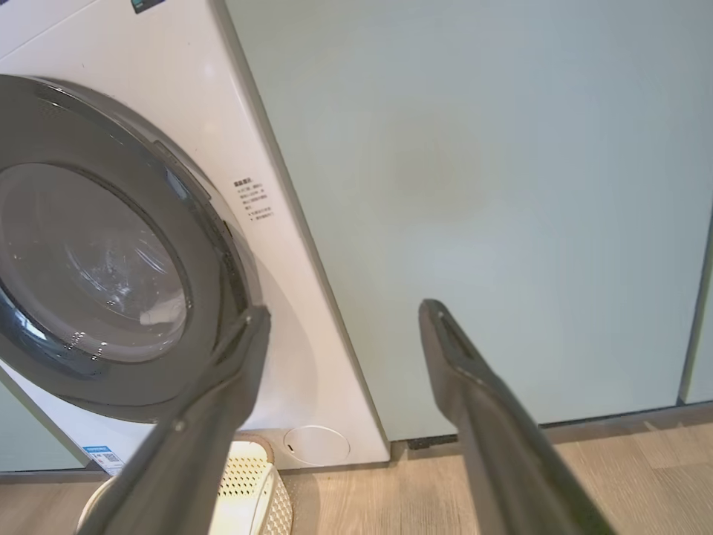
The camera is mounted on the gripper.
Point x=509, y=200 appears at a camera distance of 35.6 centimeters.
Ranking point x=454, y=372 and point x=89, y=71 by depth, the farther comes out as point x=89, y=71.
In this image, point x=20, y=287 is behind point x=188, y=271 by roughly 7.8 centimeters.
Point x=371, y=413 appears at a camera distance of 52.3 centimeters.
Straight-line distance, point x=471, y=33 to point x=188, y=271: 35.7 centimeters.
In this image, the depth of point x=471, y=33 is roughly 29.0 centimeters.
